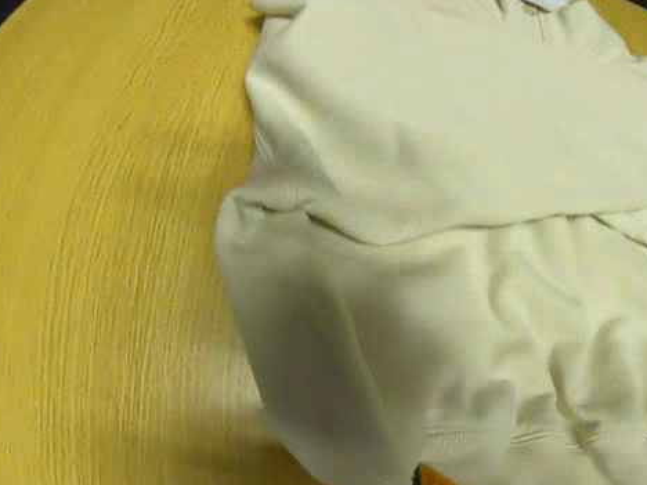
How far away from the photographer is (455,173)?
0.167 metres

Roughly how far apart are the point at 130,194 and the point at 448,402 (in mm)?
165

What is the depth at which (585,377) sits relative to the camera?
0.153 m

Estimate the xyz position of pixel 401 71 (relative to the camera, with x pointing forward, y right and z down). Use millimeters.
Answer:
(186, 32, -89)

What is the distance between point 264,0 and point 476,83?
0.401 feet

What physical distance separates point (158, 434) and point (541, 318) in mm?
165

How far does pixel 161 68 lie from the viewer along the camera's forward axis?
0.208 meters

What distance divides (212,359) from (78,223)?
0.309 ft

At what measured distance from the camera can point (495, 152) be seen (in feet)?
0.561

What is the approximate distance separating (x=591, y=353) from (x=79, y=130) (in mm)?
270

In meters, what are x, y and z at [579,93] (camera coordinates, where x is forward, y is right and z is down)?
(0.193, 0.128, -0.095)

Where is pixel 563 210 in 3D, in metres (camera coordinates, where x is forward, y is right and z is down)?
(0.167, 0.100, -0.018)

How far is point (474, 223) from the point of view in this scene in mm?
167

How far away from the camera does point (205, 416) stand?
15.5 centimetres

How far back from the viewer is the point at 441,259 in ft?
0.549

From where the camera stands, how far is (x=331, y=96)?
17.3 cm

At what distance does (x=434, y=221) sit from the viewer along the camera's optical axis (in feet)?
0.542

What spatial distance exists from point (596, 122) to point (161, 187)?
209 millimetres
